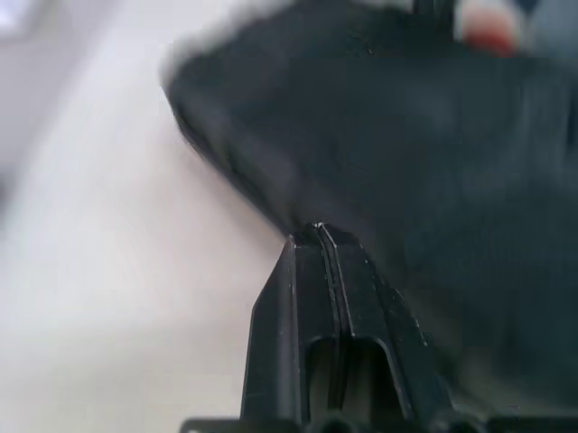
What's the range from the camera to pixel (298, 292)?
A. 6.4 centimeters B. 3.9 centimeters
A
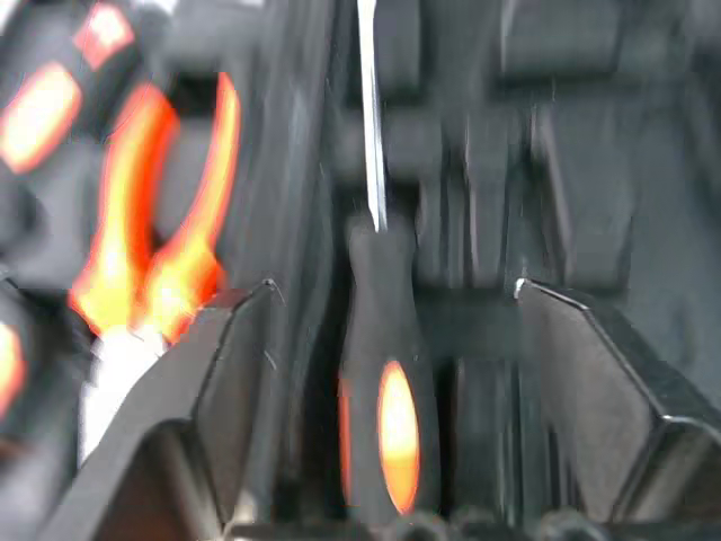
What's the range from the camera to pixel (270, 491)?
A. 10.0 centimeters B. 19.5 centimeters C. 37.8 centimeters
A
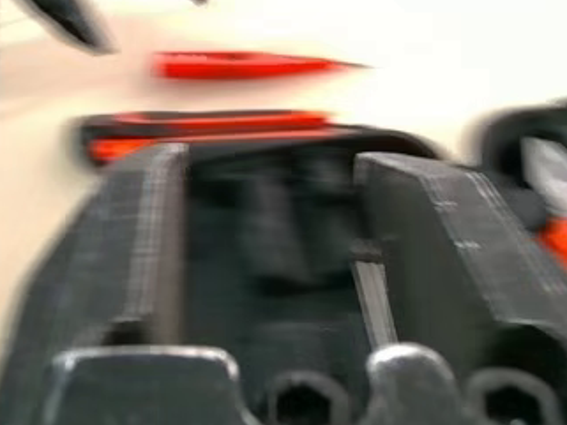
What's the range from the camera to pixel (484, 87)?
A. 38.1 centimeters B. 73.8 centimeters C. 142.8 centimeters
A
